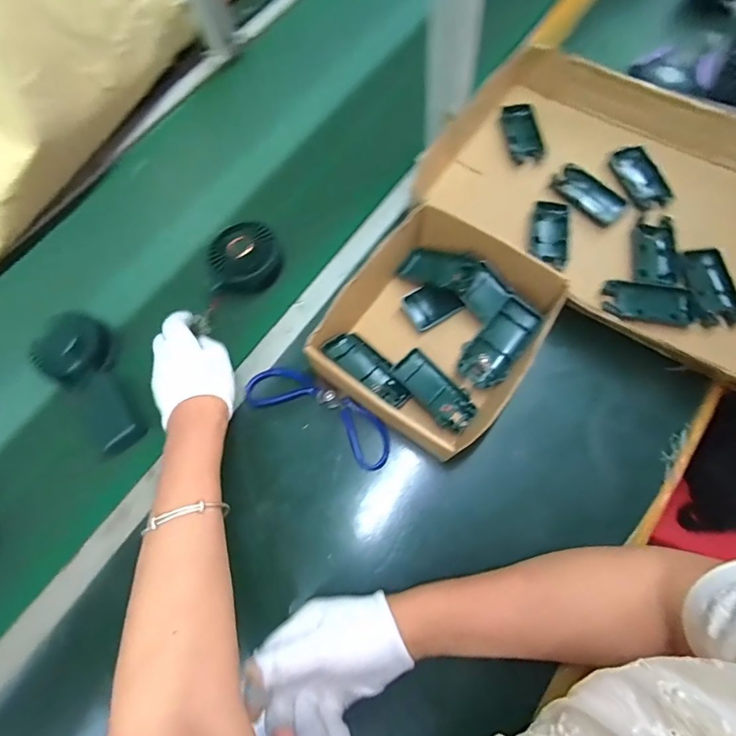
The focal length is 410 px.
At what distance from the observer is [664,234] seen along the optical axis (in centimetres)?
47.6

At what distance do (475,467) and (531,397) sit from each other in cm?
9.8

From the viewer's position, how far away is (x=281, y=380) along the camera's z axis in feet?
1.499

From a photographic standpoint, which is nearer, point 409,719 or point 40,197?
point 409,719

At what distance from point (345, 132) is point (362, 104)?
1.66 inches

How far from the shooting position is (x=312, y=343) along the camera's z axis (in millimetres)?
395

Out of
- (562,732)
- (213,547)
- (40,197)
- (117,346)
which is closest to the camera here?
(562,732)

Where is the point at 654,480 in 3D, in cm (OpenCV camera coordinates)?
(27.6, 10.8, 39.7)

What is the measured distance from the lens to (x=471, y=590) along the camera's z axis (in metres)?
0.355

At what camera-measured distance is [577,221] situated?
497 millimetres

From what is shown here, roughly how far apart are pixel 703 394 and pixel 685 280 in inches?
5.00

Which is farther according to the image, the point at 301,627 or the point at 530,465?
the point at 530,465

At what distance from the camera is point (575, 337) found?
1.495 ft

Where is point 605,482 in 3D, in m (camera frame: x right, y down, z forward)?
(0.230, 0.111, 0.400)

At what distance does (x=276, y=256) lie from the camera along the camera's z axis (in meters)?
0.500

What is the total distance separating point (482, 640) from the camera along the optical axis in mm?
333

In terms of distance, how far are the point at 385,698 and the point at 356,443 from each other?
0.221 meters

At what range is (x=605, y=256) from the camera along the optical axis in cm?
48.0

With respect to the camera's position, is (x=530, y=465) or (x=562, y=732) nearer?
(x=562, y=732)

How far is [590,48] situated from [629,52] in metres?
0.114

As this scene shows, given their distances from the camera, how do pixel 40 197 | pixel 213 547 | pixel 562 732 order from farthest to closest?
pixel 40 197, pixel 213 547, pixel 562 732

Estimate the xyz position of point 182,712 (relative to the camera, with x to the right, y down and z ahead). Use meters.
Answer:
(-0.109, 0.202, 0.242)

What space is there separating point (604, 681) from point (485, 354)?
0.274 m
